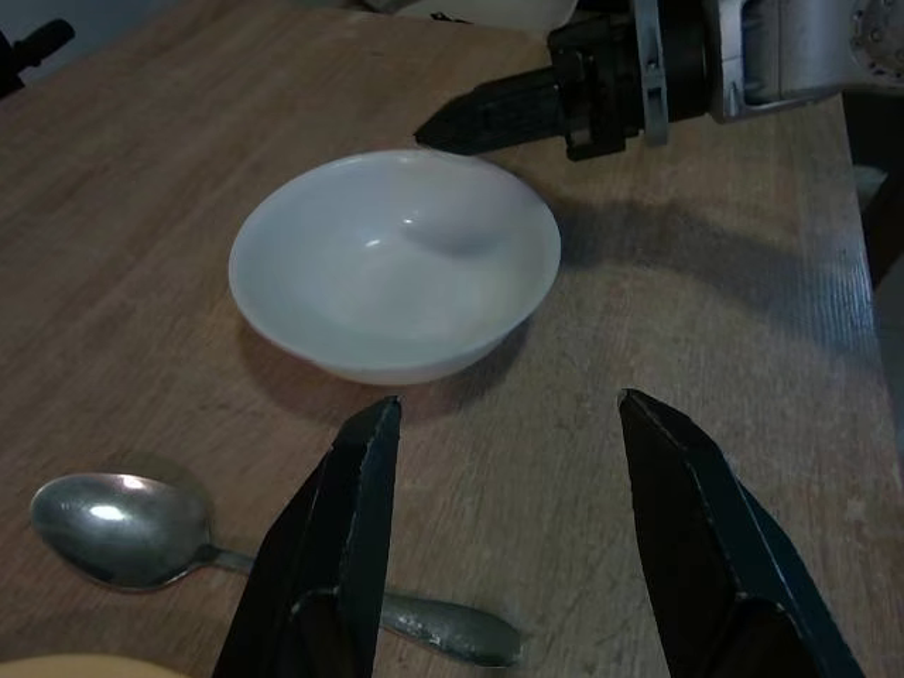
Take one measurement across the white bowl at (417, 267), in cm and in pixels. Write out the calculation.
Real size ≈ 15.3 cm
Edges: (229, 267), (557, 267)
Size in the image = 557 - 229 = 328 px
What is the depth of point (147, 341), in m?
0.291
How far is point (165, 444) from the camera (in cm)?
25.1
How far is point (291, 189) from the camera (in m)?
0.316
